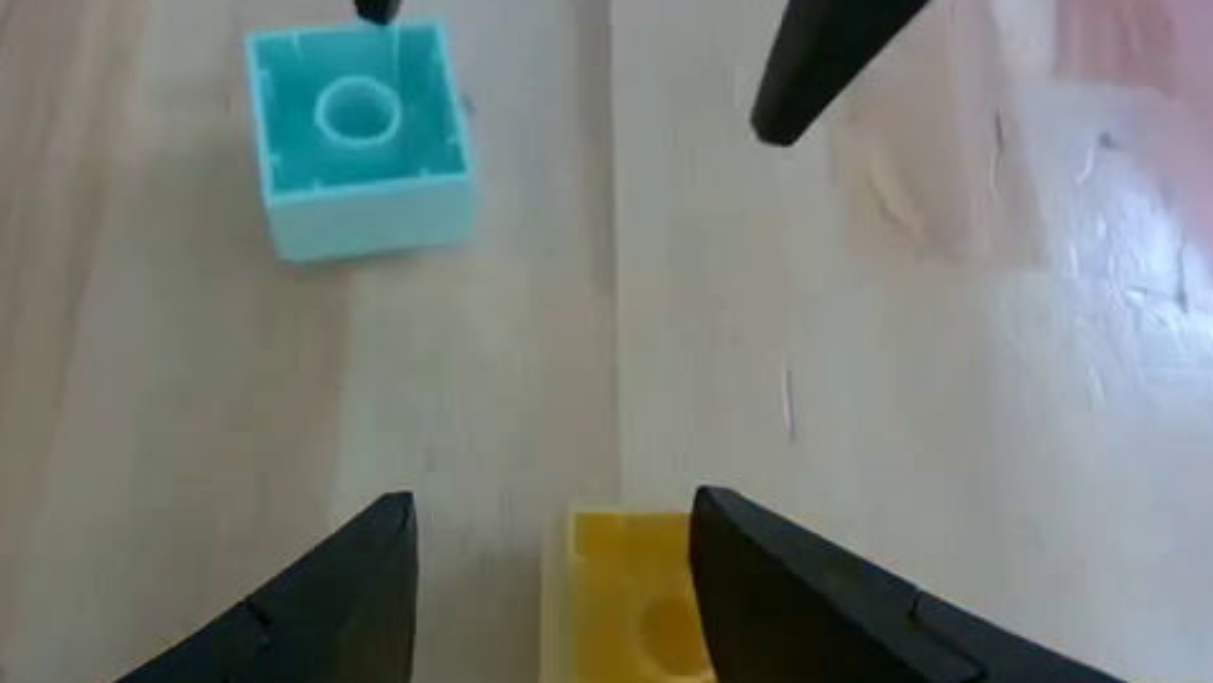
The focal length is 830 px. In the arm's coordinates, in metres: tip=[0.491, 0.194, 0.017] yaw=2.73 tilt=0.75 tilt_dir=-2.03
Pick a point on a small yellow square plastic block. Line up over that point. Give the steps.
Small yellow square plastic block: pixel (645, 669)
Spot straight below the gripper: (566, 551)
Gap right in the picture ≈ 0.010 m
Gap up in the picture ≈ -0.015 m
Picture right, in the arm's axes = (cos(yaw), sin(yaw)) = (cos(2.73), sin(2.73)) = (-0.916, 0.400)
Picture up, in the arm's axes = (-sin(yaw), cos(yaw)) = (-0.400, -0.916)
Move = gap right × picture right + gap up × picture up = 0.010 × (-0.916, 0.400) + (-0.015) × (-0.400, -0.916) = (-0.003, 0.018) m
Goal = tip + move = (0.491, 0.194) + (-0.003, 0.018) = (0.488, 0.212) m
Length of the move = √((-0.003)² + 0.018²) = 0.018 m
Lined up before the move (within 0.02 m)? 0.018 < 0.02, so yes
